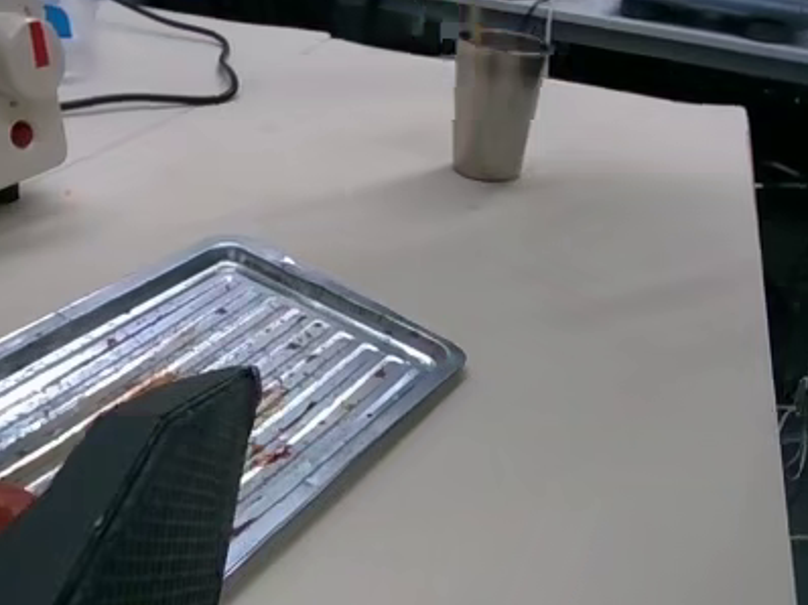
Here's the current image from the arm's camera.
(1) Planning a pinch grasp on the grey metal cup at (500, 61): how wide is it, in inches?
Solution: around 2.0 in
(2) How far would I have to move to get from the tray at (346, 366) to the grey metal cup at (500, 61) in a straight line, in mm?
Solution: around 261 mm
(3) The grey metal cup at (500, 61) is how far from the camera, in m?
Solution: around 0.496 m
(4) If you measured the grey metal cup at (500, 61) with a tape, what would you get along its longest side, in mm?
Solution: around 94 mm
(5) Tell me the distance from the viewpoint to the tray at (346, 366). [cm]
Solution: around 32.6 cm
